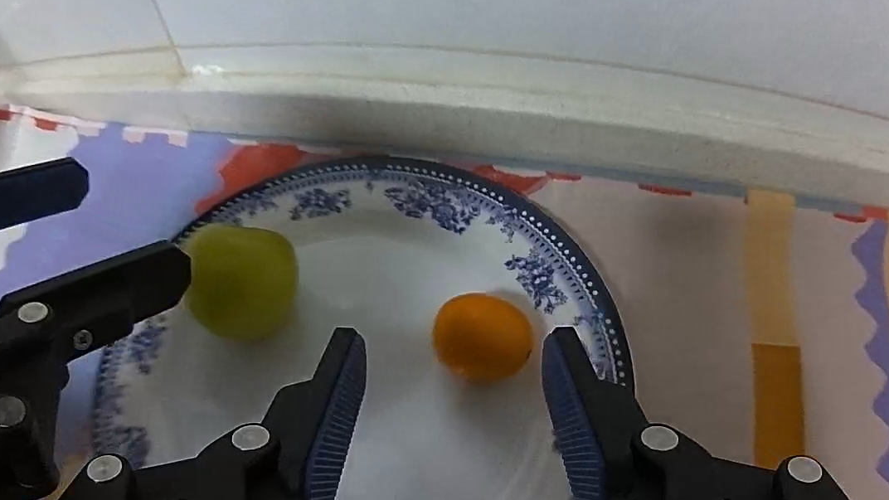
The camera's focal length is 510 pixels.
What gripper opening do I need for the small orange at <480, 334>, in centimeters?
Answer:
roughly 3.5 centimeters
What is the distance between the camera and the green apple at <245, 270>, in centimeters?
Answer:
roughly 17.5 centimeters
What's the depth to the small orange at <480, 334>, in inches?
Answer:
roughly 6.7 inches
